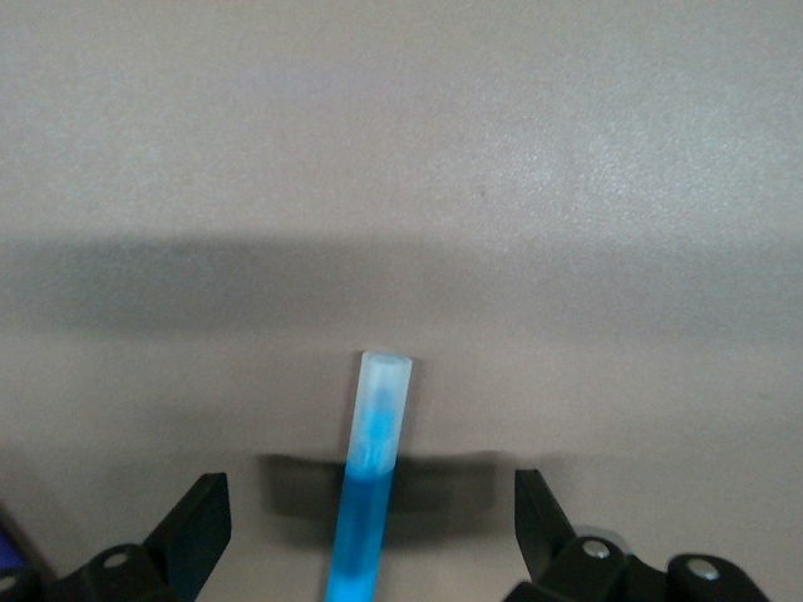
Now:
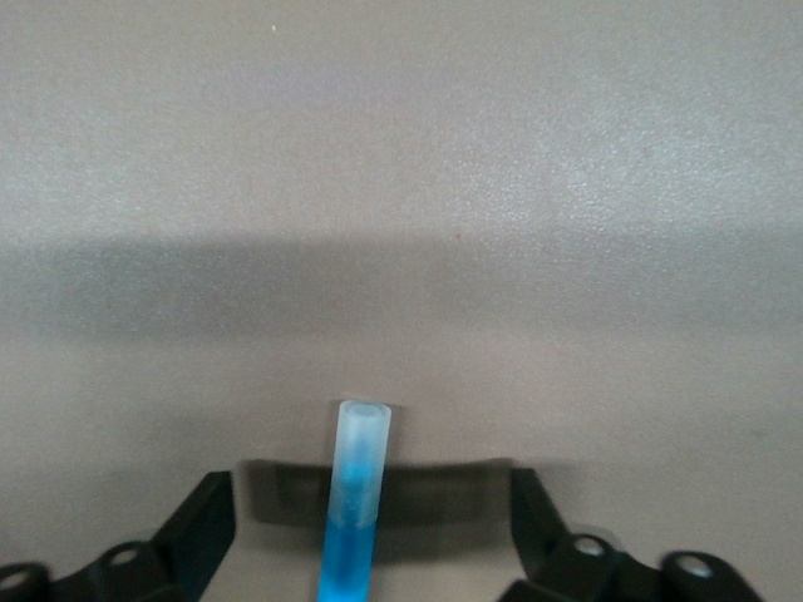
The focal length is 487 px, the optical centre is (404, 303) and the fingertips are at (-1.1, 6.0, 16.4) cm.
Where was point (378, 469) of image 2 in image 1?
[398, 420]
